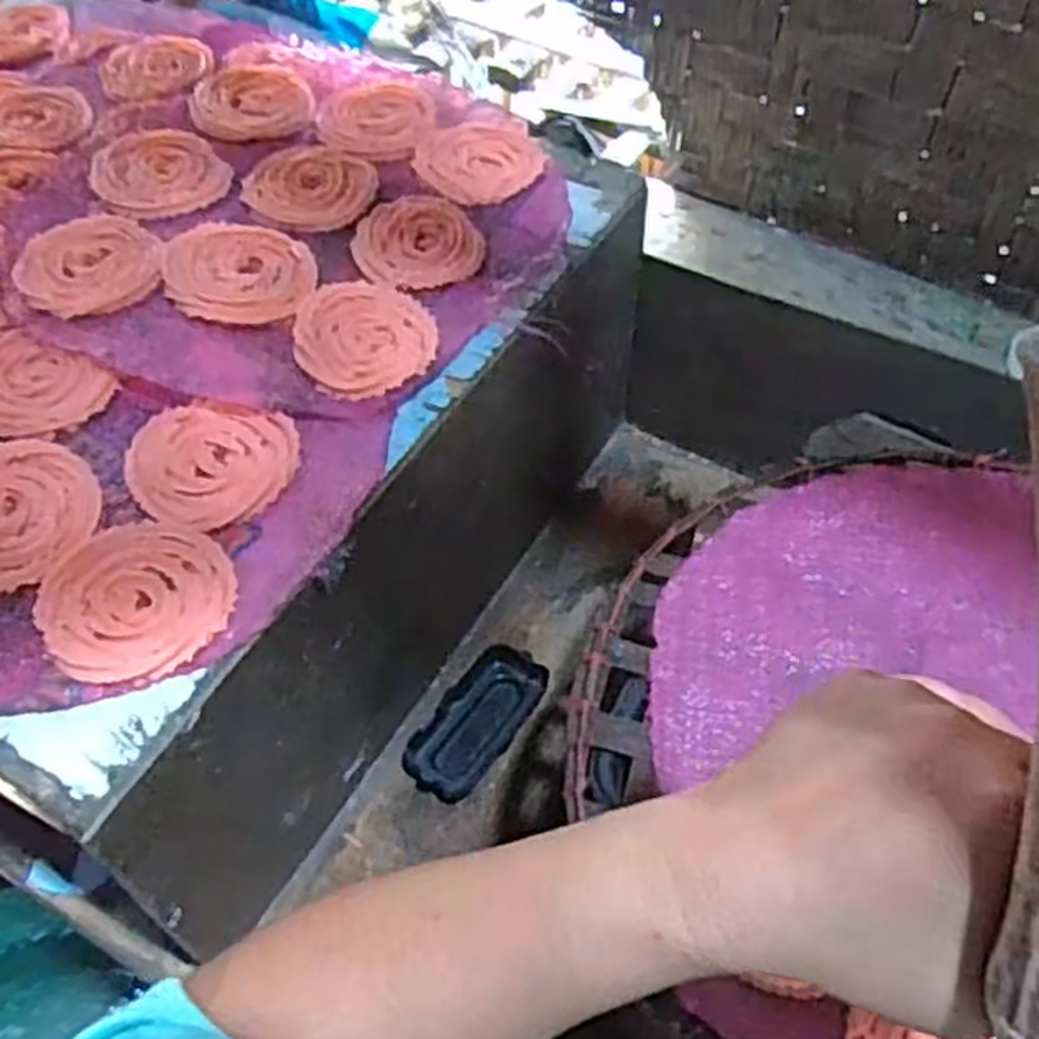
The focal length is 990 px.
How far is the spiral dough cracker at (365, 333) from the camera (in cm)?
56.6
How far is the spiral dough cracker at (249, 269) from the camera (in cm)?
58.4
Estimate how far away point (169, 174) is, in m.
0.642
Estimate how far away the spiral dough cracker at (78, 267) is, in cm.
58.7
